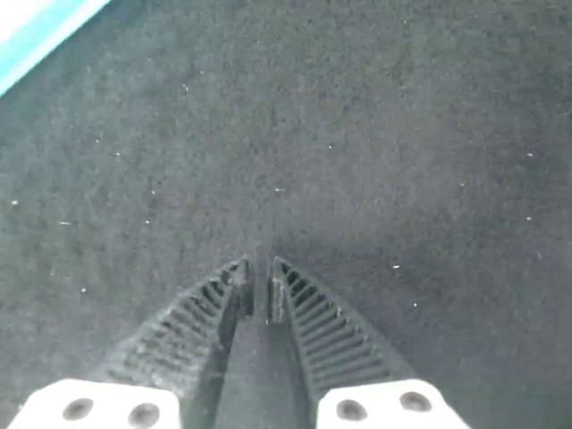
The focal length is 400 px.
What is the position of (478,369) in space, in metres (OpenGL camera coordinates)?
(0.063, -0.050, -0.130)

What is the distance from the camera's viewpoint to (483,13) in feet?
0.464

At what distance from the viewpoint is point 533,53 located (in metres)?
0.140

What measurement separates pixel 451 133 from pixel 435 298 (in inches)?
2.15

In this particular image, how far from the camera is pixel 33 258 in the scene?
13.6 centimetres

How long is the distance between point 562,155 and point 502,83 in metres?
0.031

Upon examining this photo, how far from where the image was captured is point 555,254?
13.1cm

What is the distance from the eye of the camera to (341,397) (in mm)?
76

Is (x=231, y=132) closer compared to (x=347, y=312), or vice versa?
(x=347, y=312)

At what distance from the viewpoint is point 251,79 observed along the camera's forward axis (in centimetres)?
13.7

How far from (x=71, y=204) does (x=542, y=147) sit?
158 millimetres

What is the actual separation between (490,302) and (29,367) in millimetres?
151

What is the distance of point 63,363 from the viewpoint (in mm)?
133

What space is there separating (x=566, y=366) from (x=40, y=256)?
0.175 meters

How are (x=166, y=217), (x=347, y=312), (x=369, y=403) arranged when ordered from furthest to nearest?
(x=166, y=217)
(x=347, y=312)
(x=369, y=403)

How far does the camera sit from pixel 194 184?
0.136 metres

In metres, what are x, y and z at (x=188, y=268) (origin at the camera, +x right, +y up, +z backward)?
(-0.030, -0.019, -0.134)

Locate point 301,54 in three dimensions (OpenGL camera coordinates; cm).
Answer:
(0.7, 5.3, -13.7)

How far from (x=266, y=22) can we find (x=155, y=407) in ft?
0.394

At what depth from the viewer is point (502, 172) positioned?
133mm

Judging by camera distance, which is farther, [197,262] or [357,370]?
[197,262]

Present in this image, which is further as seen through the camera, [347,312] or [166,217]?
[166,217]

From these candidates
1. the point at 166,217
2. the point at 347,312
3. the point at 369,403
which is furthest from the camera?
the point at 166,217
